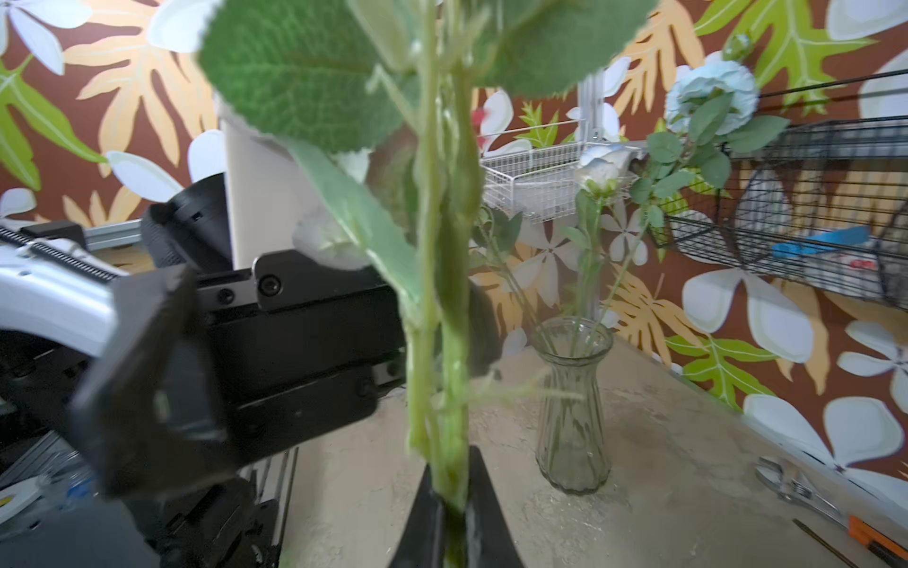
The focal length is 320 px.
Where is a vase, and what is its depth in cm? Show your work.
Pixel: (572, 346)
Edges: (571, 317), (571, 492)
Span in pixels = 492 − 317 = 175 px
Actual span ≈ 23.1 cm
Distance = focal length × actual span ÷ span in pixels = 320 × 23.1 ÷ 175 = 42.2 cm
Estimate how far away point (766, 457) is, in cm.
43.9
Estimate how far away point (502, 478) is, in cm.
48.1
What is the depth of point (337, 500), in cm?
49.3
